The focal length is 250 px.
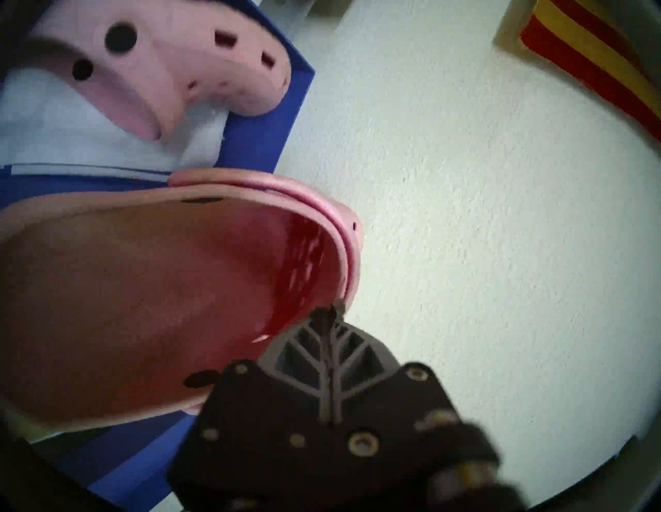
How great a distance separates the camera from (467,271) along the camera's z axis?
0.230 metres

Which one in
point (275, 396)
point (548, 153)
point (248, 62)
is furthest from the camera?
point (548, 153)

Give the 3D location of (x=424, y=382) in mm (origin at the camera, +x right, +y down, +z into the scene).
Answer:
(29, 38, 69)

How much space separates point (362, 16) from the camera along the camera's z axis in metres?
0.259

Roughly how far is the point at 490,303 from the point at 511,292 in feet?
0.070

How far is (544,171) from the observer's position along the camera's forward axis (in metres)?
0.198

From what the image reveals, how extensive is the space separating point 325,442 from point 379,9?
0.390 meters

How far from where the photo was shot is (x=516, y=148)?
0.682 feet

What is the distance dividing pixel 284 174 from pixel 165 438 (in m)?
0.308

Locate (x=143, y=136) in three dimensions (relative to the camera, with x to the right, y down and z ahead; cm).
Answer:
(-12.9, -8.1, 15.8)

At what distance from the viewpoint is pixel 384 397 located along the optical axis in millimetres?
65

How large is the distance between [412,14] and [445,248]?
0.266 meters

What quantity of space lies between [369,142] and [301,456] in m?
0.275

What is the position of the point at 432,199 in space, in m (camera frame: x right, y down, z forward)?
(0.104, -0.051, 0.242)

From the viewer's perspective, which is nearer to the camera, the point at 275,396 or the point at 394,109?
the point at 275,396

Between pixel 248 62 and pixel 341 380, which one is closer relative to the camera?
pixel 341 380

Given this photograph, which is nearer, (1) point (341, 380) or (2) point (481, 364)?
(1) point (341, 380)

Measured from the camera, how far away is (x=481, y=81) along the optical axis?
0.215 meters

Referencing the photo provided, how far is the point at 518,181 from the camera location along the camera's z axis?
20.9 centimetres

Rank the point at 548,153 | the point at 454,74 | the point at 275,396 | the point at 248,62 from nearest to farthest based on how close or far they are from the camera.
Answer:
1. the point at 275,396
2. the point at 248,62
3. the point at 548,153
4. the point at 454,74

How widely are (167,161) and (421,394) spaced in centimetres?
27.0

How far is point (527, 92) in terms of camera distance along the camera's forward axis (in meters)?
0.198

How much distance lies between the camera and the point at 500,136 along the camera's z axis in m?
0.213
